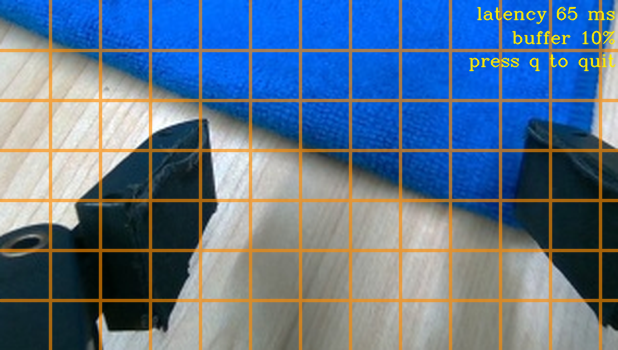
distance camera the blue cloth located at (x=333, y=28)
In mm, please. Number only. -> 138
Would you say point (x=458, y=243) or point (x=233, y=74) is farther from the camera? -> point (x=233, y=74)
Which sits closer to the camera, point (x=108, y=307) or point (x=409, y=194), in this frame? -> point (x=108, y=307)
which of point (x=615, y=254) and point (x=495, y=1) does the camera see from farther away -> point (x=495, y=1)
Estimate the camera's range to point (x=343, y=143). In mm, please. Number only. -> 120
